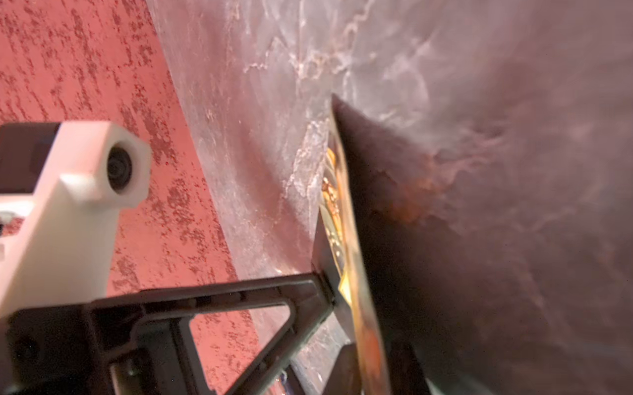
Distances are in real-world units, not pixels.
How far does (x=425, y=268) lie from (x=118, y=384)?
10.6 cm

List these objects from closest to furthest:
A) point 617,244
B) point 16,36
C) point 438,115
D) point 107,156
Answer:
1. point 617,244
2. point 438,115
3. point 107,156
4. point 16,36

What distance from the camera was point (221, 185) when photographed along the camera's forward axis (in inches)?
12.37

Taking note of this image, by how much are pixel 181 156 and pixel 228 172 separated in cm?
22.5

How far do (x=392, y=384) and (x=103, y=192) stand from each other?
0.136 metres

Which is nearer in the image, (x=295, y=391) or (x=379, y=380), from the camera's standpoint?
(x=379, y=380)

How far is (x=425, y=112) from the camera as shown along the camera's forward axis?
61 millimetres

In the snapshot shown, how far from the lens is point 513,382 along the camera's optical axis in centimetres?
6.4

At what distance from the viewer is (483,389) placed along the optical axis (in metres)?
0.073

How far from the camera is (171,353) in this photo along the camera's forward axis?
13.9 cm

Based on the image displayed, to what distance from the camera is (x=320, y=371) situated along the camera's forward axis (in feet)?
0.677

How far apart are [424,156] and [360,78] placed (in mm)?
24

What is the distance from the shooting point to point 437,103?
0.188 ft

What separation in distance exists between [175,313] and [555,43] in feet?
0.444

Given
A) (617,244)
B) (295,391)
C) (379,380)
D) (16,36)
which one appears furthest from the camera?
(16,36)

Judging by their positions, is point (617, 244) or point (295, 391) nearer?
point (617, 244)

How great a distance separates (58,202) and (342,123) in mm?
122

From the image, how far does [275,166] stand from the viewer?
157mm

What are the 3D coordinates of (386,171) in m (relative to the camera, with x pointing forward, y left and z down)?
(0.079, -0.018, -0.006)

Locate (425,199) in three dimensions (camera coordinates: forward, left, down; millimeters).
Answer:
(69, -24, 0)

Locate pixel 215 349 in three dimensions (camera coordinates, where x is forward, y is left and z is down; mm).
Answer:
(493, 129, 189)

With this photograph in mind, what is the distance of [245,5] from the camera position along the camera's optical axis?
0.415 feet

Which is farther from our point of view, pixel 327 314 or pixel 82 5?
pixel 82 5
